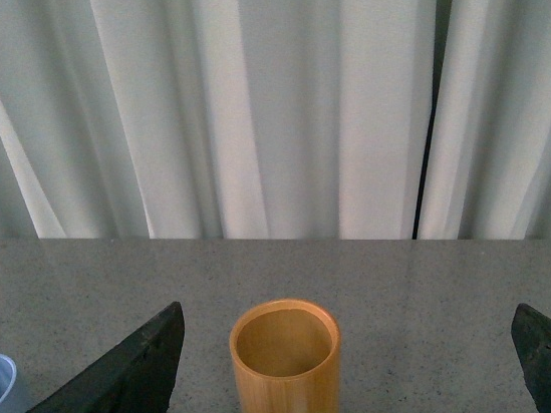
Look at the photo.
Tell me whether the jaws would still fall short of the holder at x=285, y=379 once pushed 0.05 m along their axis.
Yes

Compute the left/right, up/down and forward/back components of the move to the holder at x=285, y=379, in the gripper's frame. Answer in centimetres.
It's 2.3 cm to the left, 15.1 cm down and 10.1 cm forward.

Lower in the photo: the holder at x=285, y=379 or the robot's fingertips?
The holder at x=285, y=379 is lower in the photo.

